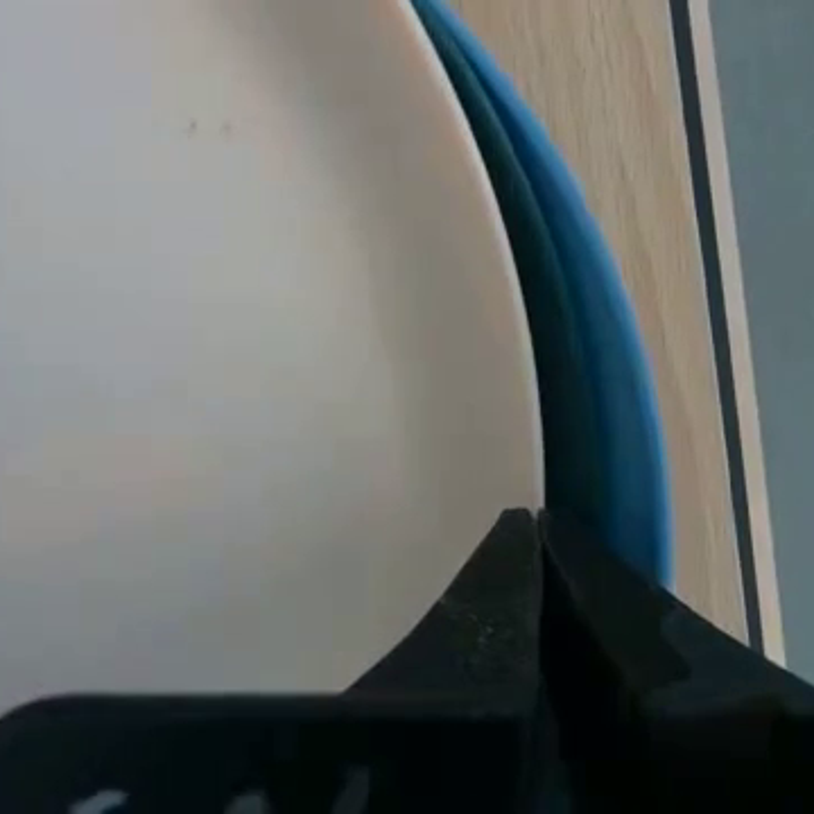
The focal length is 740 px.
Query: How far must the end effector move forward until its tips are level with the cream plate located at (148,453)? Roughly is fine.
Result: About 1 inch
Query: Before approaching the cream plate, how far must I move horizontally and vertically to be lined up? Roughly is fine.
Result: 3 inches to the left, 0 inches up
